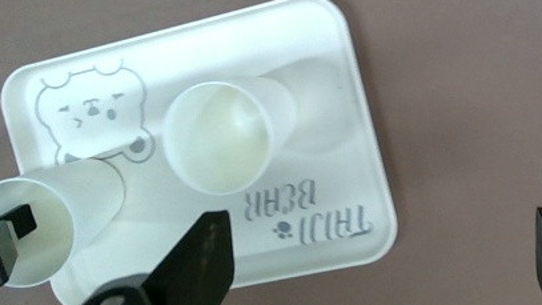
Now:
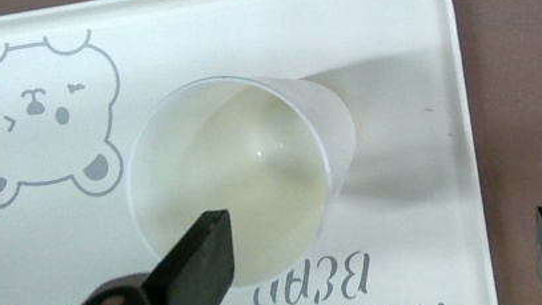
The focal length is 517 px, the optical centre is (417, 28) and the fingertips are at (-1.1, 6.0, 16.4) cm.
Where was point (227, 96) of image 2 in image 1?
[213, 92]
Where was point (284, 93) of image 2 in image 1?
[247, 89]
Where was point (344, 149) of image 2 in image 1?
[288, 117]
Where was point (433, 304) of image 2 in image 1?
[355, 206]
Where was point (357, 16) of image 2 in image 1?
[289, 34]
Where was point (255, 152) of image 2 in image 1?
[236, 123]
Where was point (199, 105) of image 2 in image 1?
[197, 100]
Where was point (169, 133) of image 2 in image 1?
[181, 120]
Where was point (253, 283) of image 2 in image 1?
[243, 204]
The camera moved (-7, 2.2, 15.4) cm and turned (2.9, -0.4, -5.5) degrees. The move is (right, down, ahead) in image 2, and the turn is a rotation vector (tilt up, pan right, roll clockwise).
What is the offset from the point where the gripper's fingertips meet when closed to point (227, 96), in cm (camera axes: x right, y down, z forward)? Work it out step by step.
Match in image 1: (213, 92)
Lens distortion: small
With the camera's turn undone = (213, 92) rotated by (-2.9, 0.4, 5.5) degrees = (209, 99)
Shift in x = 209 − 227 = -18 px
Pixels from centre = 209 − 417 = -208 px
Depth = (focal length × move right − pixels from centre × move ahead) ÷ shift = (517 × (-7) − (-208) × 15.4) ÷ (-18) = (-3619 − (-3203.2)) ÷ (-18) = -415.8 ÷ (-18) = 23.1 cm
Right of the camera = (x − centre x) × depth ÷ focal length = (227 − 417) × 23.1 ÷ 517 = -8.5 cm
Down from the camera = (y − centre y) × depth ÷ focal length = (96 − 28) × 23.1 ÷ 517 = 3.0 cm
Offset = (right, down, depth) − fingertips = (-8.5, 3.0, 23.1) − (-1.1, 6.0, 16.4) = (-7.4, -3.0, 6.7) cm
Is that point where the fingertips would close? no
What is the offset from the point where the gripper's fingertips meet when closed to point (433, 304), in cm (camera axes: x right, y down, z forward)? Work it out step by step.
Match in image 1: (355, 206)
Lens distortion: small
With the camera's turn undone = (355, 206) rotated by (-2.9, 0.4, 5.5) degrees = (339, 229)
Shift in x = 339 − 433 = -94 px
Pixels from centre = 339 − 417 = -78 px
Depth = (focal length × move right − pixels from centre × move ahead) ÷ shift = (517 × (-7) − (-78) × 15.4) ÷ (-94) = (-3619 − (-1201.2)) ÷ (-94) = -2417.8 ÷ (-94) = 25.7 cm
Right of the camera = (x − centre x) × depth ÷ focal length = (433 − 417) × 25.7 ÷ 517 = 0.8 cm
Down from the camera = (y − centre y) × depth ÷ focal length = (304 − 28) × 25.7 ÷ 517 = 13.7 cm
Offset = (right, down, depth) − fingertips = (0.8, 13.7, 25.7) − (-1.1, 6.0, 16.4) = (1.9, 7.7, 9.3) cm
Is that point where the fingertips would close? no
